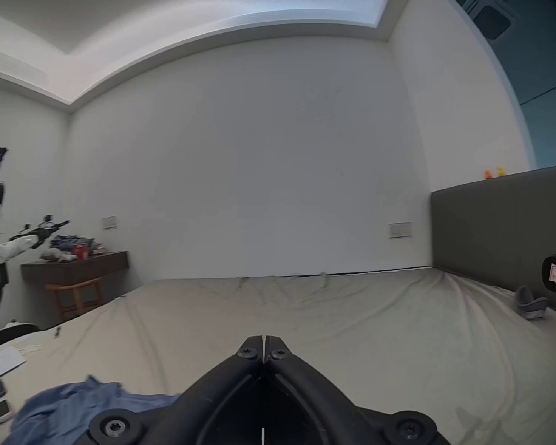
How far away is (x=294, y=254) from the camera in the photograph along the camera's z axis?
1.328m

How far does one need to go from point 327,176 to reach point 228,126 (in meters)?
0.744

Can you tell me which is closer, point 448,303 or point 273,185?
point 448,303

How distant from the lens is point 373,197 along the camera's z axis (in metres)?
1.301

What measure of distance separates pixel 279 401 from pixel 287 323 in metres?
0.661

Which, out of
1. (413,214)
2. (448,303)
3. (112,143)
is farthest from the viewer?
(112,143)

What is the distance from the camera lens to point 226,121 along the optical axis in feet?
4.502

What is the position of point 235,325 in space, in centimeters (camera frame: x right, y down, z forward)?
(-14.5, 35.3, 66.9)

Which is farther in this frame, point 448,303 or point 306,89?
point 306,89

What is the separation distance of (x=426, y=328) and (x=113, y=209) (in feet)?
6.761

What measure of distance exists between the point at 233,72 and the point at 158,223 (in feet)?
4.162

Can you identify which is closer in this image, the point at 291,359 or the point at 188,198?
the point at 291,359

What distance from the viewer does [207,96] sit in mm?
1387

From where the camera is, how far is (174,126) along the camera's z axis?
1.395m

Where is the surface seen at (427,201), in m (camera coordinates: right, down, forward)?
(1.029, -0.170, 1.263)

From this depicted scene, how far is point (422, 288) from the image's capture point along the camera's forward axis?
0.849 metres

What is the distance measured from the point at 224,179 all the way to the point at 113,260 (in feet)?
3.315

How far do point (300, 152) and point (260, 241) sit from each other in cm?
62.6

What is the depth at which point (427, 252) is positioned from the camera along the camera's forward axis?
125.6 centimetres

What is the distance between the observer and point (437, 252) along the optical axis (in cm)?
117.5

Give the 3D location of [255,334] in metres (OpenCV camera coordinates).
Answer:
(-0.066, 0.349, 0.607)

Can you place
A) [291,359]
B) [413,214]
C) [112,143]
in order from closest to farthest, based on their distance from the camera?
[291,359], [413,214], [112,143]

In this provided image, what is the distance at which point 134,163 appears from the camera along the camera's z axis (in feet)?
4.628
